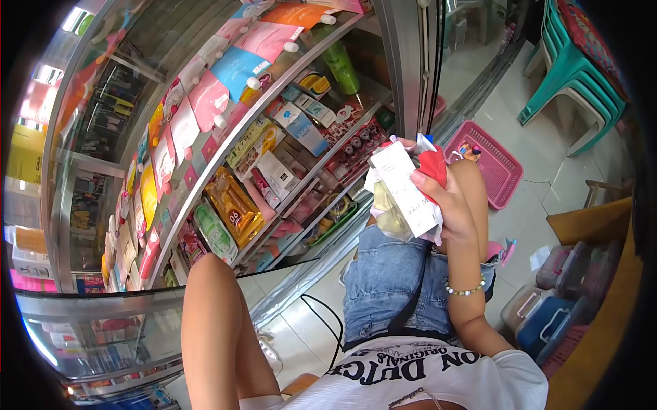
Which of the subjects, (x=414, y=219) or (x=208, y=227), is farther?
(x=208, y=227)

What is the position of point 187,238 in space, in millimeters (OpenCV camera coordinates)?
(-373, 81, 465)

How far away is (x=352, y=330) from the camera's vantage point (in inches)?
15.43

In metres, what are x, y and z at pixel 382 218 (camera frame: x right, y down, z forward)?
(0.067, 0.013, 0.254)

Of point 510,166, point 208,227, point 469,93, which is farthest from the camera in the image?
point 469,93

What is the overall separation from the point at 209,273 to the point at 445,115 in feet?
2.989

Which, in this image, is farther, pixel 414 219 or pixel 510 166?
pixel 510 166

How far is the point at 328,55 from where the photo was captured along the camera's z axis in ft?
0.928

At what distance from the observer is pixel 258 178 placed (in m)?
0.418

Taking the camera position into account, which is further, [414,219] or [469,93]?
[469,93]

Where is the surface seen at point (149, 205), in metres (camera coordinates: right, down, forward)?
(-0.295, -0.005, 0.255)

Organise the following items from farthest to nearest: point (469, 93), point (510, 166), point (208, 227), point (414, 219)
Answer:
point (469, 93)
point (510, 166)
point (208, 227)
point (414, 219)

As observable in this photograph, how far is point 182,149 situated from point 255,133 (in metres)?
0.222

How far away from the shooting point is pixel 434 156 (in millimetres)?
190

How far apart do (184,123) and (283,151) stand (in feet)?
0.848

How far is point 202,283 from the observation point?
0.177 m

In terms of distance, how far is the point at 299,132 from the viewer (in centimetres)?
30.6

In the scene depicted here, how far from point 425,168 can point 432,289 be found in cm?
28.2

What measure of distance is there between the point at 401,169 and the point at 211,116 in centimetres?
23.4

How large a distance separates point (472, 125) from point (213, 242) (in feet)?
3.060

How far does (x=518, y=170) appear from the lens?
0.533 metres

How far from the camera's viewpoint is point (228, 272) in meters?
0.223

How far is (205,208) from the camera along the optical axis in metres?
0.456
